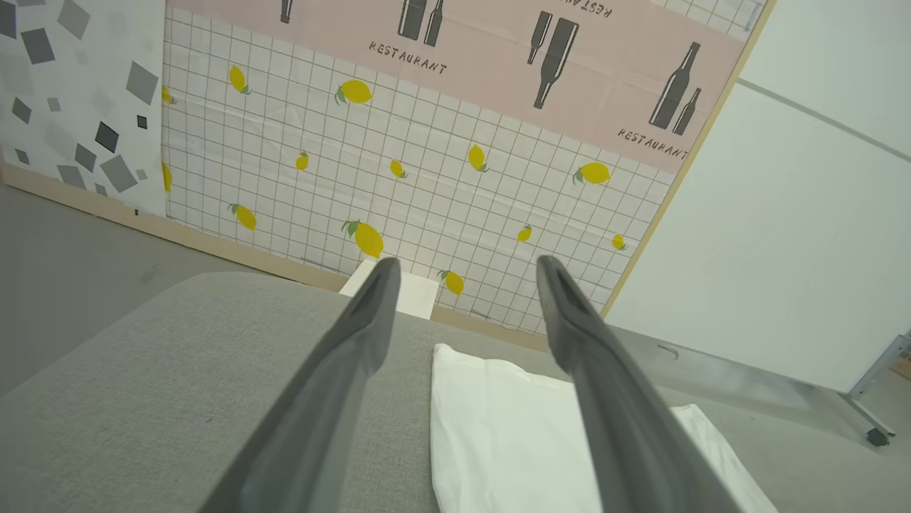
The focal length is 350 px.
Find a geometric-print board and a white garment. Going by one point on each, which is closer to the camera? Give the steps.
Geometric-print board: at (330, 172), depth ≈ 87.9 cm
White garment: at (510, 457), depth ≈ 29.8 cm
Compare the depths: 29.8 < 87.9
Answer: white garment
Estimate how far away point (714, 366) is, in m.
1.25
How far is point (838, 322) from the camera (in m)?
1.12
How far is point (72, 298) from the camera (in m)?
0.74
